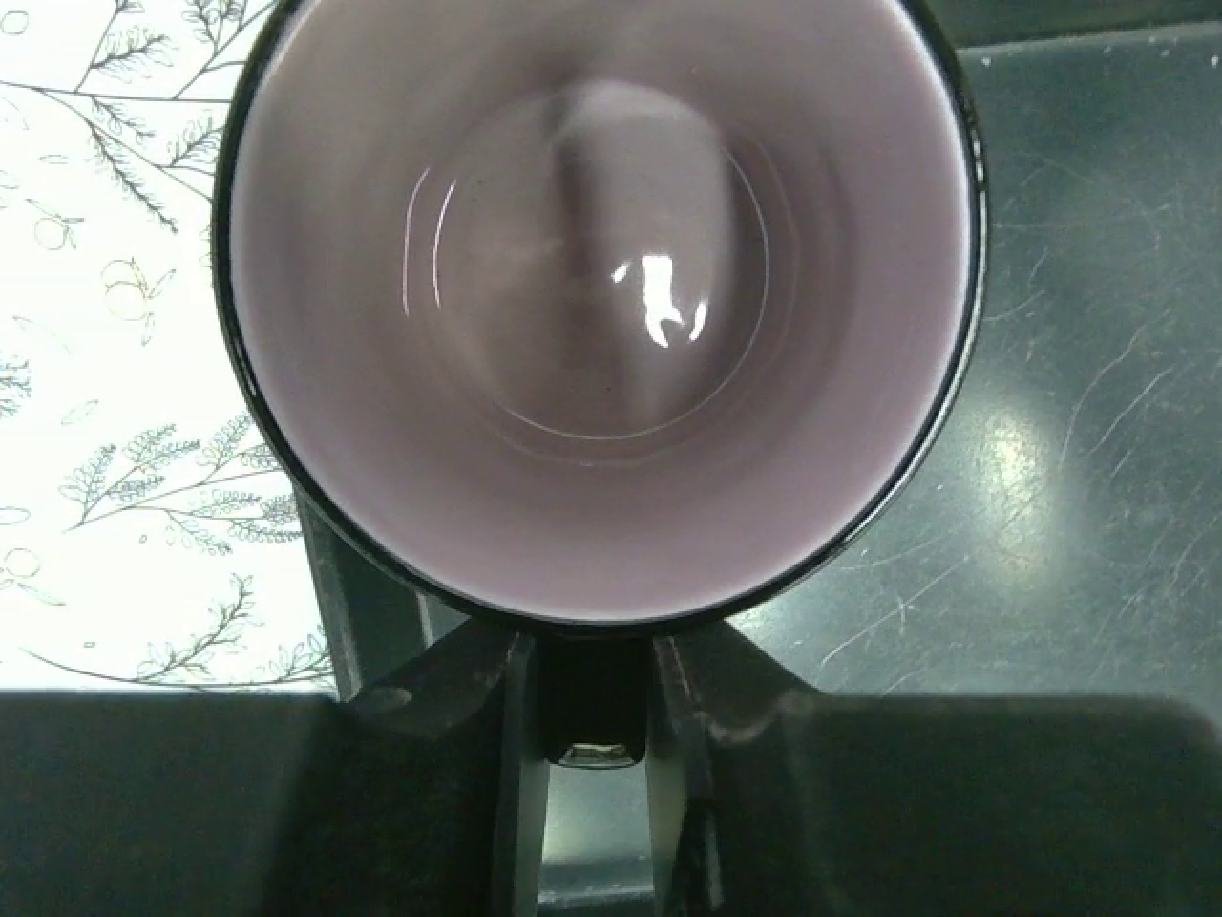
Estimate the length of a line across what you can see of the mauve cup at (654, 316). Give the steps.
True size ≈ 8.7 cm
Endpoints: (222, 316), (976, 316)
Apparent size = 976 − 222 = 754 px
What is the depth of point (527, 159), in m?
0.132
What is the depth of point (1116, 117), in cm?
16.1
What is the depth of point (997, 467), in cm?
18.2
